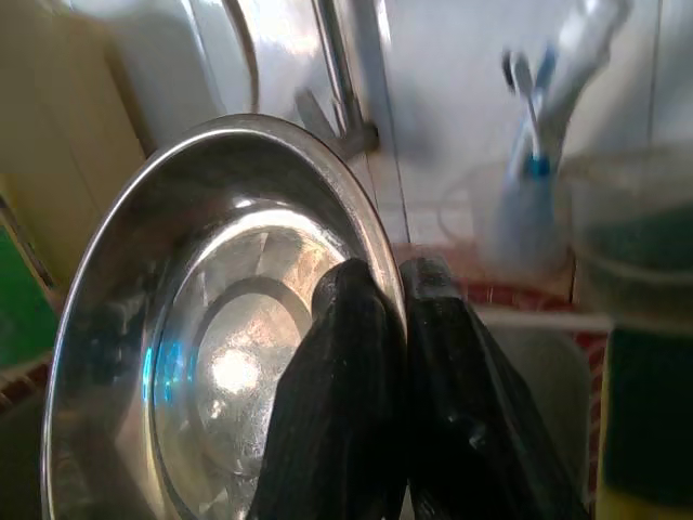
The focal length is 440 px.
Prompt: If I drew a straight line from the point at (103,95) to the point at (351,146), how long would it be (inches)?
Response: Around 11.9 inches.

Prompt: How far away does the point at (351,146) sit from the point where this was shot (inches)?
Response: Around 14.4 inches.

Prompt: Of the point at (343,40) and the point at (195,436), which one is farther from the camera?
Response: The point at (343,40).

Prompt: What is the distance between the camera and the point at (103,95) (inches)?
Response: Around 18.6 inches.

Prompt: Report the depth value at the point at (80,25). In inches, please.
Response: Around 18.0 inches.

Prompt: Give an estimate of the distance between the point at (343,40) and the point at (195,436). In inches, please.
Response: Around 12.5 inches.

